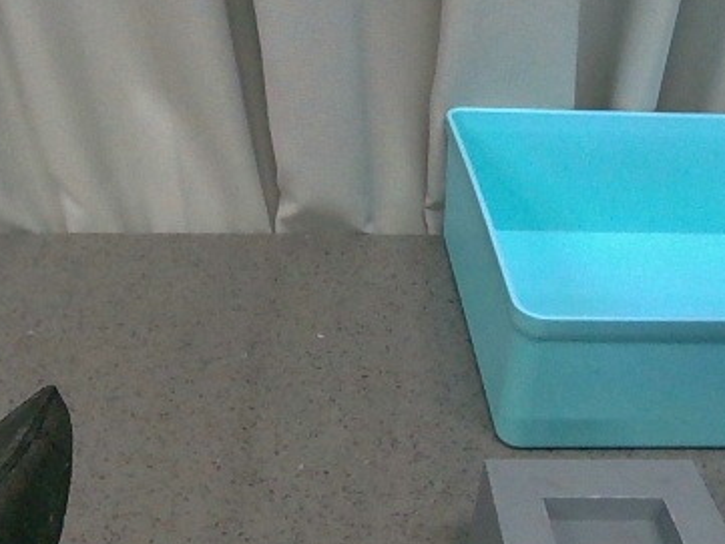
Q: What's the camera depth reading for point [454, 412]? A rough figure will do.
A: about 473mm
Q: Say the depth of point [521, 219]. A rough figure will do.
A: about 629mm
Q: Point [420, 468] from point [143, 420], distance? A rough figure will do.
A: about 158mm
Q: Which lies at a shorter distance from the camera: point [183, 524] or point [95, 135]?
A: point [183, 524]
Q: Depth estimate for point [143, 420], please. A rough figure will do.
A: about 452mm
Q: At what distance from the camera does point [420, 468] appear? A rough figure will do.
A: about 436mm
